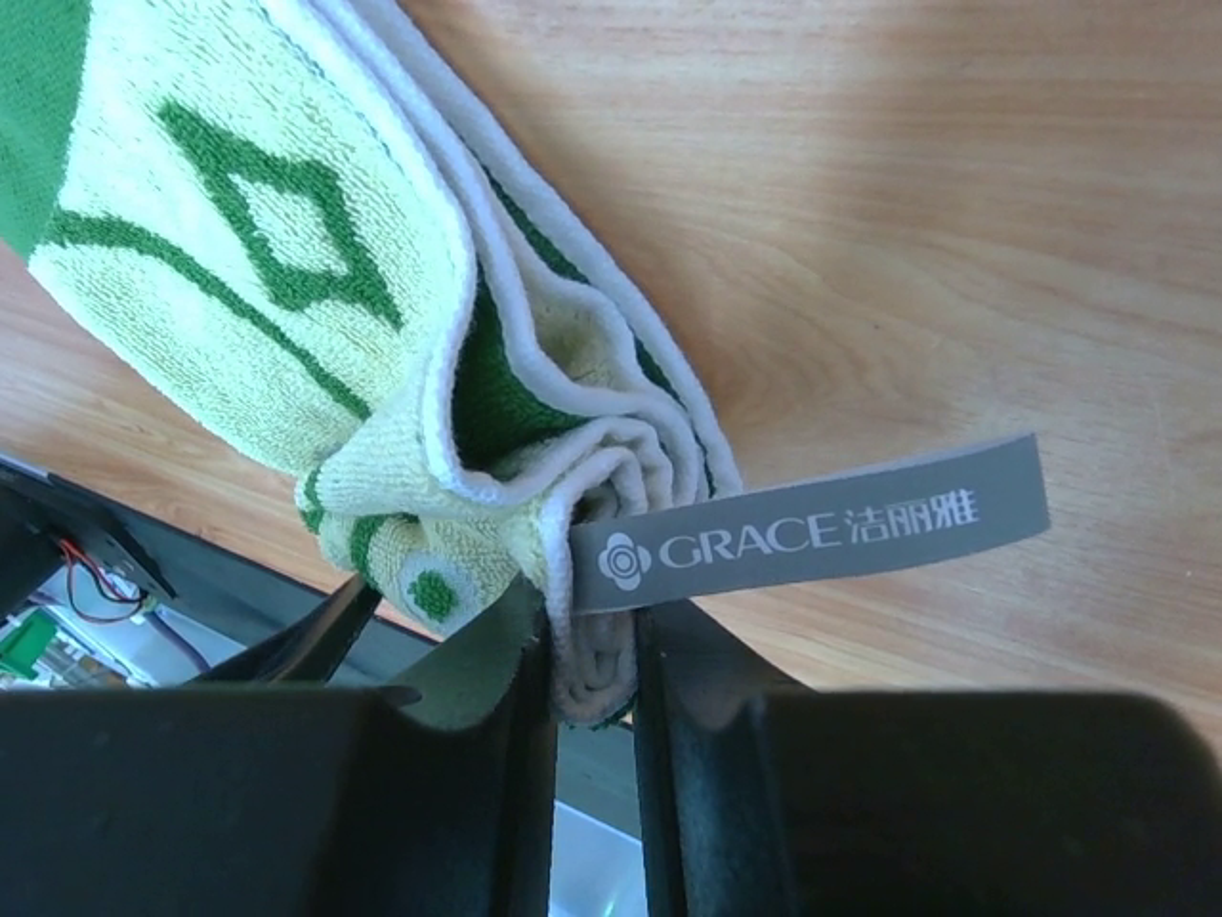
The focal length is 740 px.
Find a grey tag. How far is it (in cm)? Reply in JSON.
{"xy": [936, 507], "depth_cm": 8.4}
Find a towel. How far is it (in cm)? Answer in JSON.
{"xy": [260, 191], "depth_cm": 12.0}
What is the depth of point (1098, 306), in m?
0.087
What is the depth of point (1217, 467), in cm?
9.4
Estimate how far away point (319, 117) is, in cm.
10.6
